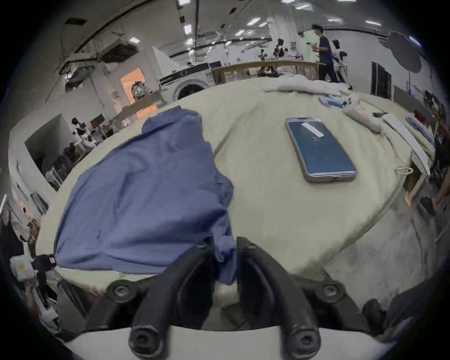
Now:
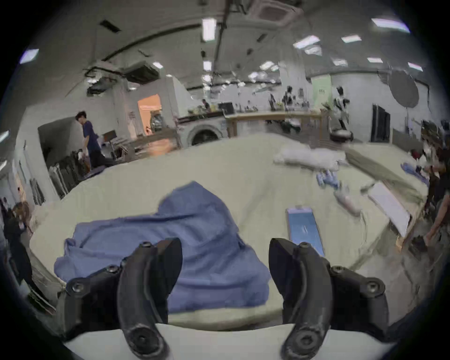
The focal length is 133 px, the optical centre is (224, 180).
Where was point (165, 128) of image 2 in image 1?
[149, 93]
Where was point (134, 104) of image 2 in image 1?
[116, 83]
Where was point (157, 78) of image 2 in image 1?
[136, 52]
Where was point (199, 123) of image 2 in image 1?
[183, 80]
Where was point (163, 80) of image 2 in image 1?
[142, 53]
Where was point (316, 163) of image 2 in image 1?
[315, 89]
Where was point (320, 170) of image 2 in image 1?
[321, 95]
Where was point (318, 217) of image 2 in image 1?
[330, 129]
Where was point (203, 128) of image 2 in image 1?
[188, 83]
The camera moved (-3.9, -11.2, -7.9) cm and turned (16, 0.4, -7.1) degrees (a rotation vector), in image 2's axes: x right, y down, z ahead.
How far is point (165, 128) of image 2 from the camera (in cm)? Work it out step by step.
Match in image 1: (149, 93)
Lens distortion: too large to triangulate
Depth by eye ≈ 169.1 cm
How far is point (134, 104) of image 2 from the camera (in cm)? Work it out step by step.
Match in image 1: (116, 83)
Lens distortion: too large to triangulate
Depth by eye ≈ 487.0 cm
